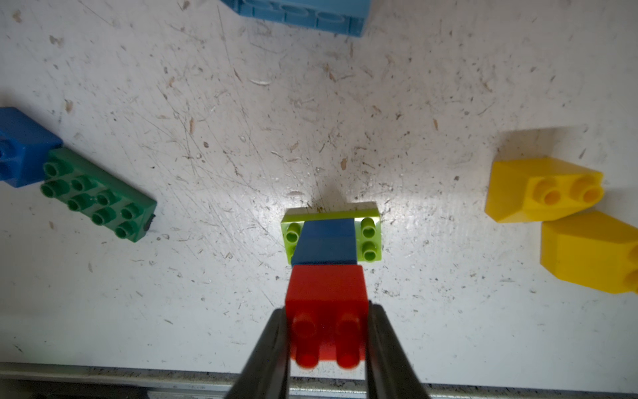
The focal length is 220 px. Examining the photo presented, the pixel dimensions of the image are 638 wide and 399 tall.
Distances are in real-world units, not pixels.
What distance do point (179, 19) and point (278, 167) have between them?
0.088 metres

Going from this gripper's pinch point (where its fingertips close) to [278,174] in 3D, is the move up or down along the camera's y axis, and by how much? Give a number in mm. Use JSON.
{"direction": "up", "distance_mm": 63}

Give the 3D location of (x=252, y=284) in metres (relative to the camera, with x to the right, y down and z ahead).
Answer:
(-0.056, 0.066, 0.176)

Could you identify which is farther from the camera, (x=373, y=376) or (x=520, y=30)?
(x=520, y=30)

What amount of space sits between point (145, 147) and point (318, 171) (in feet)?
0.367

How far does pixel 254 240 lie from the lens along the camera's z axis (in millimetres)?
162

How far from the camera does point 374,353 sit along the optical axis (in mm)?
66

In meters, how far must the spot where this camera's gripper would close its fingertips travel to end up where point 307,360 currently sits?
0.016

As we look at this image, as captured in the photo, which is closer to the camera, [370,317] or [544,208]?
[370,317]

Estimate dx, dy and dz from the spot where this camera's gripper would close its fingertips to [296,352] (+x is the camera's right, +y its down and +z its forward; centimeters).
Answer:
(-1.2, 1.1, -0.2)

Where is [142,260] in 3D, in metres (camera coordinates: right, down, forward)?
(-0.142, 0.047, 0.173)

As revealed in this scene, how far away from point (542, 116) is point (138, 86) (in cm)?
23.2

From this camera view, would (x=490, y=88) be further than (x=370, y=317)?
Yes

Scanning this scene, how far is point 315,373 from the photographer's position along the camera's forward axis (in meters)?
0.206

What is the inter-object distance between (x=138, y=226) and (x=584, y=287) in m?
0.318

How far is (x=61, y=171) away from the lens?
0.140 meters

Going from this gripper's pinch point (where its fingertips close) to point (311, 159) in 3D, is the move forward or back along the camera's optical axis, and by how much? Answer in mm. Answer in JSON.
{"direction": "forward", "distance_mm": 45}

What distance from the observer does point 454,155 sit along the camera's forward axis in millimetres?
134

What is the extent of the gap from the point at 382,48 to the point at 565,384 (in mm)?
302

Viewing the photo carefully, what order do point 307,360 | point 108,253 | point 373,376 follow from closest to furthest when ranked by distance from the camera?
point 373,376
point 307,360
point 108,253

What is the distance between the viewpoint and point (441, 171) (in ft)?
0.453

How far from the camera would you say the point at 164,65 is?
0.126 m

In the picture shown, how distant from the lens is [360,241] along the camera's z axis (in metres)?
0.148

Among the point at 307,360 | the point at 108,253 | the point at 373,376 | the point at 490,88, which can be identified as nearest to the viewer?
the point at 373,376

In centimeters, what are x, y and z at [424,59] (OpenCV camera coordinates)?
(5.3, -6.7, 11.8)

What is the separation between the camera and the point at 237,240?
163mm

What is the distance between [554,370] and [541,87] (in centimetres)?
22.1
